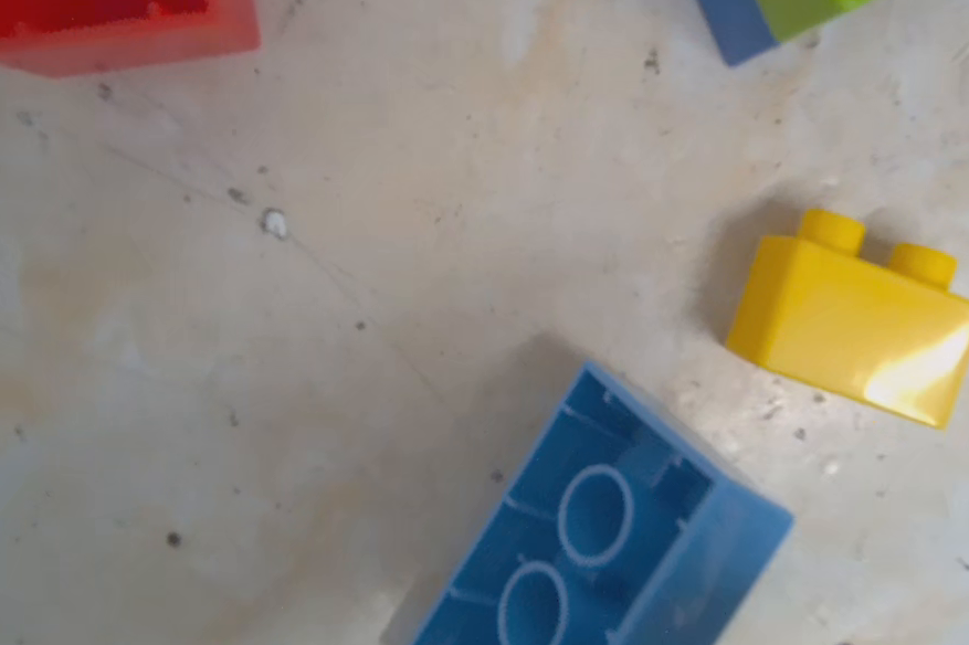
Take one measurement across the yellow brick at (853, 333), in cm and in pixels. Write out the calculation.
Real size ≈ 1.8 cm
Opposite edges: (832, 392), (879, 264)
Apparent size = √((879 - 832)² + (392 - 264)²) = 136 px
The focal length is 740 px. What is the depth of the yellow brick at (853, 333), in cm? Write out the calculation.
Depth = focal length · real size / apparent size = 740 · 1.8 / 136 = 9.8 cm
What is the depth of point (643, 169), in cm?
11.7
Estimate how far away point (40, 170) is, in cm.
11.1
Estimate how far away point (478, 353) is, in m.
0.118
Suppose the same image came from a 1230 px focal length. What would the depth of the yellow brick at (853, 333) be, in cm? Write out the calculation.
Depth = focal length · real size / apparent size = 1230 · 1.8 / 136 = 16.3 cm
